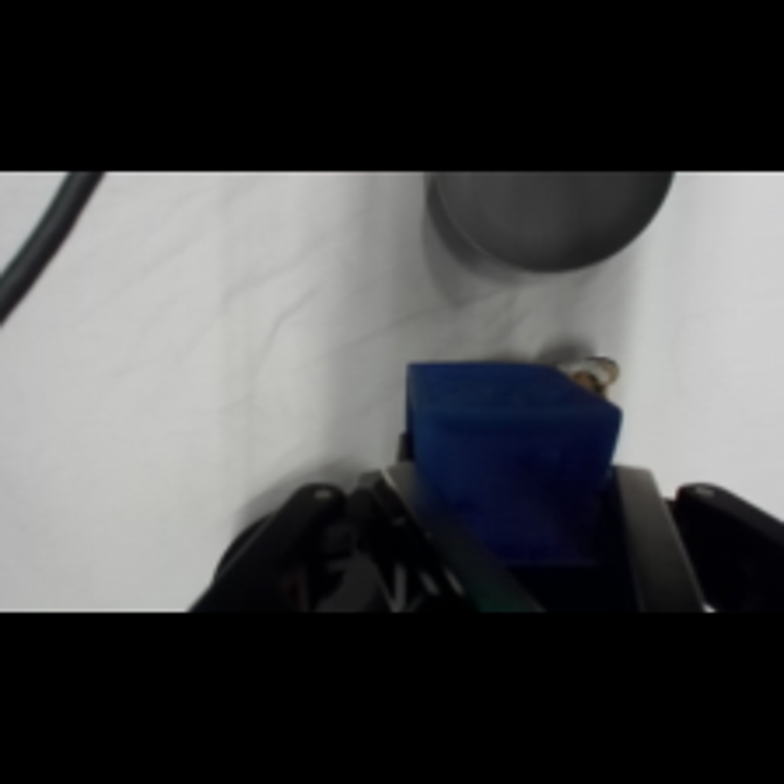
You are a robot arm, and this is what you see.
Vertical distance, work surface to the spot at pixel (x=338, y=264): 0.0 cm
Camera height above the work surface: 37.9 cm
